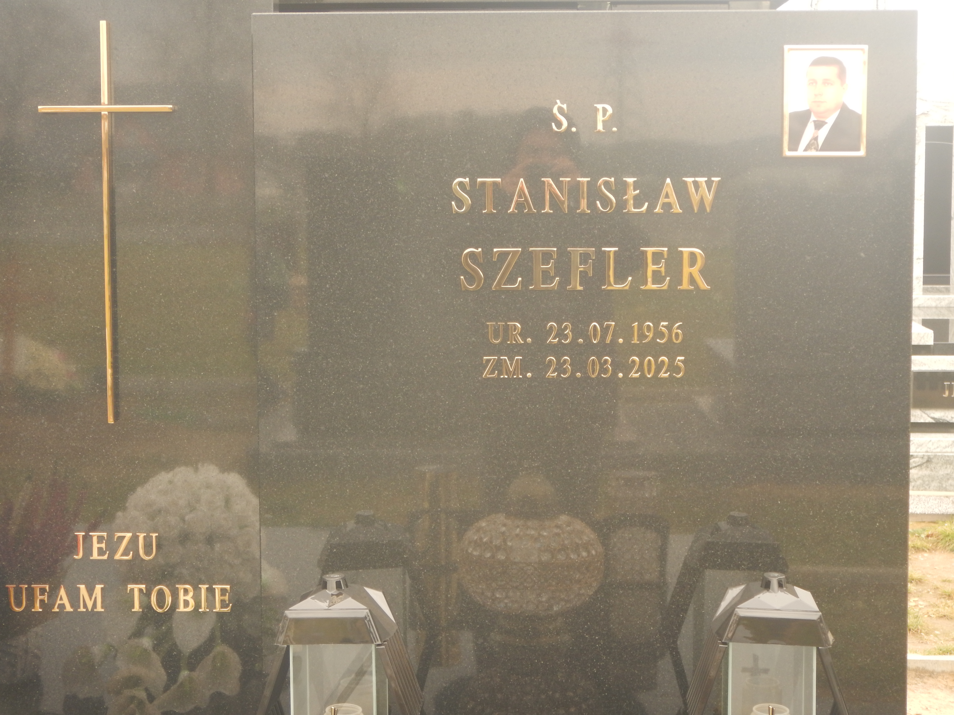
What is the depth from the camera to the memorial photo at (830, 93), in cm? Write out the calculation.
Edge pixels: (825, 44), (825, 156)
Actual size across the view ≈ 16.0 cm
Apparent size = 156 - 44 = 112 px
Focal length ≈ 1840 px
Distance = focal length · actual size / apparent size = 1840 · 16.0 / 112 = 262.9 cm
